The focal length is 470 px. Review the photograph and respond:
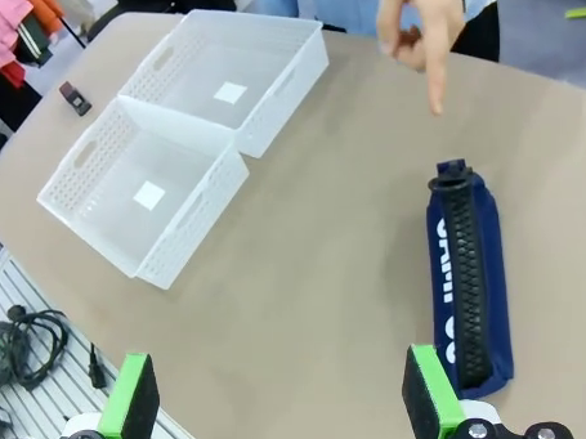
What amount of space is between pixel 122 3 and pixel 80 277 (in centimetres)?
219.6

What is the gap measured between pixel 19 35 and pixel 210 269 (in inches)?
68.98

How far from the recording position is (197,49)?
80.3 centimetres

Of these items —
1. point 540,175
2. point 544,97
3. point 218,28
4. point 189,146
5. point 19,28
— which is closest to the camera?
point 540,175

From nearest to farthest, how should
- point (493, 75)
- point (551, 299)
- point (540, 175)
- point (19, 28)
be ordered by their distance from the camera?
point (551, 299) < point (540, 175) < point (493, 75) < point (19, 28)

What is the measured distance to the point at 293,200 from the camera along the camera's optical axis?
1.917 feet

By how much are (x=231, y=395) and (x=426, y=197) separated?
311 millimetres

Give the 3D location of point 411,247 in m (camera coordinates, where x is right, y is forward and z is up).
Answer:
(0.129, 0.498, -0.030)

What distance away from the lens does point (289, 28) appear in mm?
663

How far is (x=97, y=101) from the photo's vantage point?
0.882m

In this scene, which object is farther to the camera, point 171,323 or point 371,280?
point 171,323

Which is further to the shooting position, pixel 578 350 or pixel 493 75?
pixel 493 75

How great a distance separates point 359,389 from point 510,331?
0.160 metres

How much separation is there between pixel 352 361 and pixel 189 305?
0.708 feet

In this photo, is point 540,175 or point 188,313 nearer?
point 540,175

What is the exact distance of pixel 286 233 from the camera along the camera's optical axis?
56.4 centimetres

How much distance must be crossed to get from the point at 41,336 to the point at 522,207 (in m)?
0.847

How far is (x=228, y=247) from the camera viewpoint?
582 millimetres

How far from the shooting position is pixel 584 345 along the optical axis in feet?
1.253

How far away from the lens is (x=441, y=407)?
0.101 meters

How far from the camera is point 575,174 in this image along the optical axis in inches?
18.44

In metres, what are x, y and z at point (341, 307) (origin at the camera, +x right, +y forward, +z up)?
(0.053, 0.494, -0.093)

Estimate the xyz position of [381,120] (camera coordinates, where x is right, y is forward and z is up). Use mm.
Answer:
(117, 598, 129)
